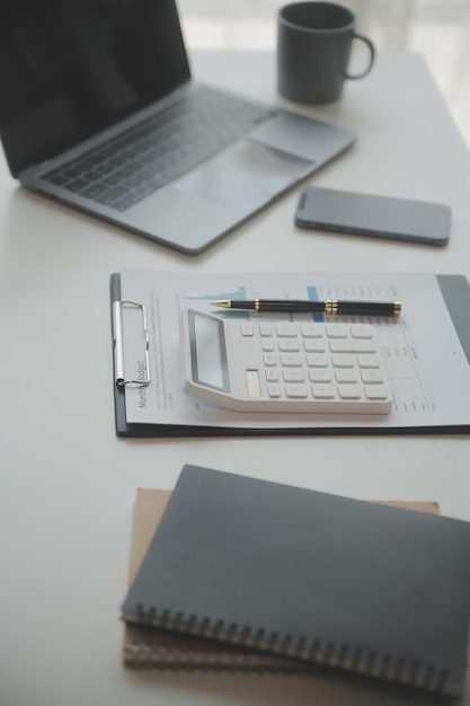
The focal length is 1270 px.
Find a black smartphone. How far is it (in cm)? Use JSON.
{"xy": [374, 215], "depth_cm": 112.3}
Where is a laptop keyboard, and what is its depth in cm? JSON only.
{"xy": [159, 149], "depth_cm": 119.2}
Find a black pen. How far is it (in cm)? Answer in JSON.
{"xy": [313, 306], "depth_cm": 100.5}
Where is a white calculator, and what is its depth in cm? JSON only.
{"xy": [284, 365], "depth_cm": 94.5}
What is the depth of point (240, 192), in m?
1.14
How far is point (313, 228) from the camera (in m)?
1.12
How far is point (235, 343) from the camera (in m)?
0.96
